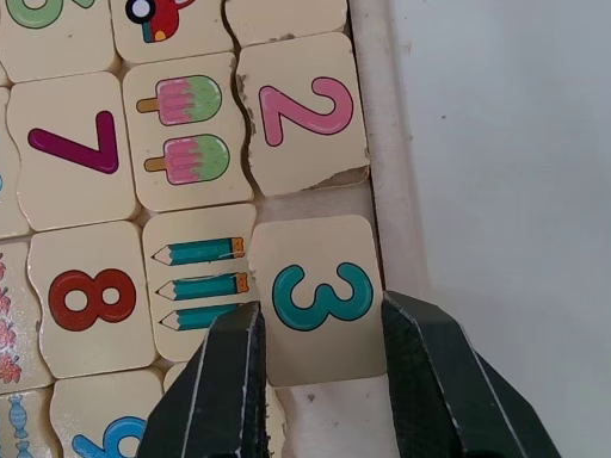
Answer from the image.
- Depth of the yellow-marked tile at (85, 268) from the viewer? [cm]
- Roughly 11.2 centimetres.
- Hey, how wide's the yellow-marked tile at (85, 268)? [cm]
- roughly 2.6 centimetres
